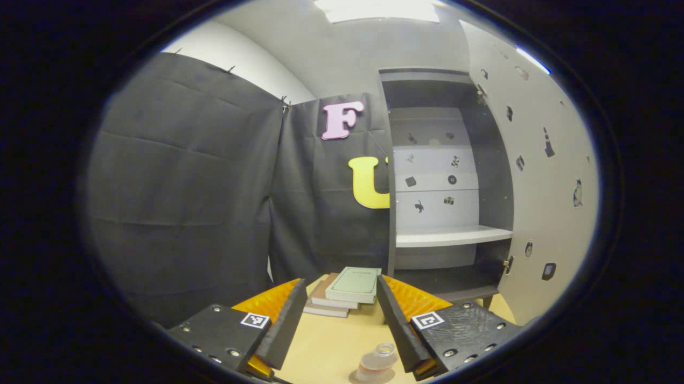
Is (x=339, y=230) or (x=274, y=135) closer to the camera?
(x=339, y=230)

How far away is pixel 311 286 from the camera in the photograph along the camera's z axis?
29.60 inches

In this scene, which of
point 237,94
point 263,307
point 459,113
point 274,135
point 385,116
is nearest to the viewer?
point 263,307

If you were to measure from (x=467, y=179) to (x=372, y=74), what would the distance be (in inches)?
88.09

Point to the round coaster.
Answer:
[360,379]

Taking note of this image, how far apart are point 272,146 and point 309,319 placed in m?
1.176

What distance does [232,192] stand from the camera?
805 millimetres

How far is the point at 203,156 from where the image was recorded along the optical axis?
636 millimetres

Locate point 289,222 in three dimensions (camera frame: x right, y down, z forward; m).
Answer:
(-0.337, 0.222, 1.053)

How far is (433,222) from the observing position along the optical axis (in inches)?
24.96

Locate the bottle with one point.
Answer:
[377,361]

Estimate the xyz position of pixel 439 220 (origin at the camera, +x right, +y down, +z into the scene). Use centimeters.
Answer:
(40.4, 13.3, 62.6)

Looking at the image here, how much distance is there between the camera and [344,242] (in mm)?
934

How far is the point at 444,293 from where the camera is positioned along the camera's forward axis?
0.373 m

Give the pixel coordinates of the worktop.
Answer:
(327, 345)

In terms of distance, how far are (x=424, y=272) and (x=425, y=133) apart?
68.7 cm

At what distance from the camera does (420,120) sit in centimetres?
69.9

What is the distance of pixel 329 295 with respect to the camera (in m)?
0.520

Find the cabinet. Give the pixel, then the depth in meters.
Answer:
[445, 180], 0.634 meters

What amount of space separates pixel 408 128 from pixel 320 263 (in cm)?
98.3

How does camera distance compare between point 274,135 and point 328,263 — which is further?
point 274,135
